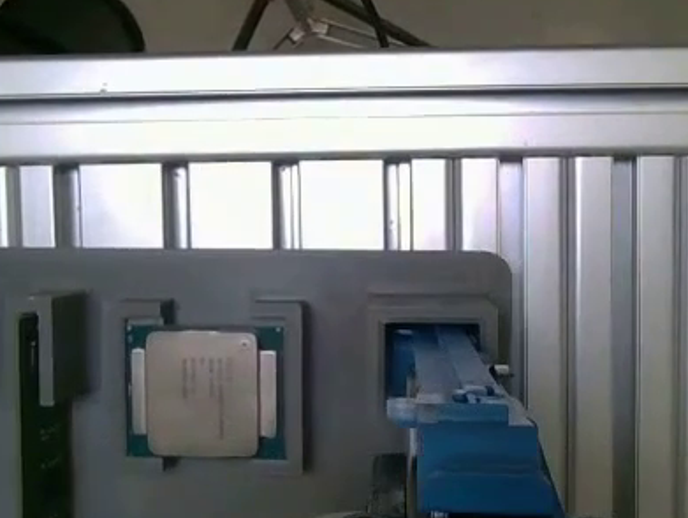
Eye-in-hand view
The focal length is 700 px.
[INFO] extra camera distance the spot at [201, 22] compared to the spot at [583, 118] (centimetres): 82
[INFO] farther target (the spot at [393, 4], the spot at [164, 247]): spot at [393, 4]
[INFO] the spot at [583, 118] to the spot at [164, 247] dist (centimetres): 16
